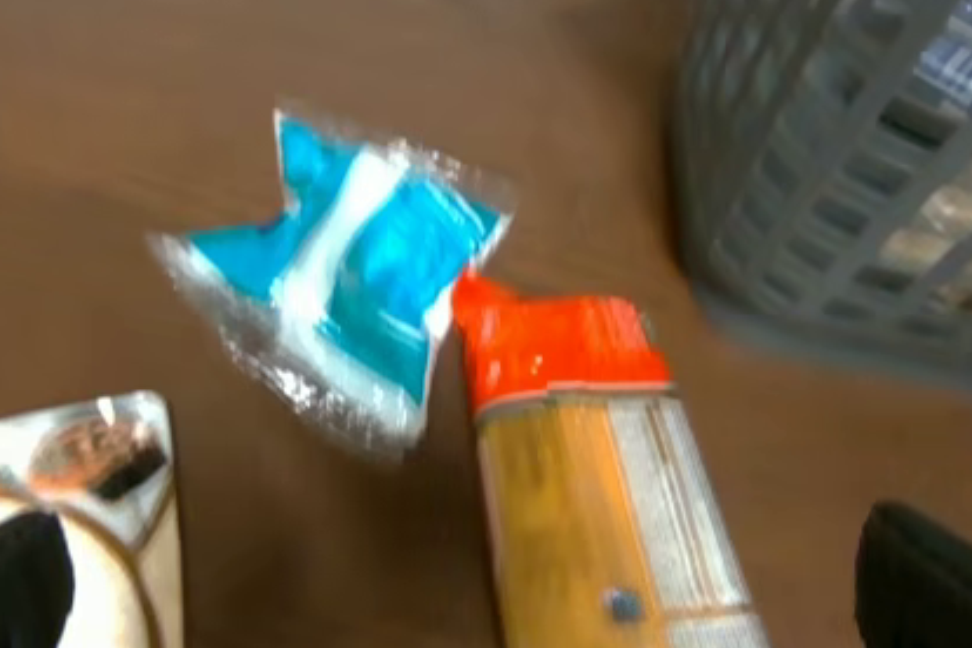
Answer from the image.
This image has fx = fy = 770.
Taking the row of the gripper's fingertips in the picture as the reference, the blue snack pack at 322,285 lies above it.
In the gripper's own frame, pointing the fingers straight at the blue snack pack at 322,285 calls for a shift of 3.7 centimeters to the left and 4.3 centimeters down.
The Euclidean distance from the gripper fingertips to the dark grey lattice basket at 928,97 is 21.9 centimeters.
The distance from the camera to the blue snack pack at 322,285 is 26.4 centimeters.
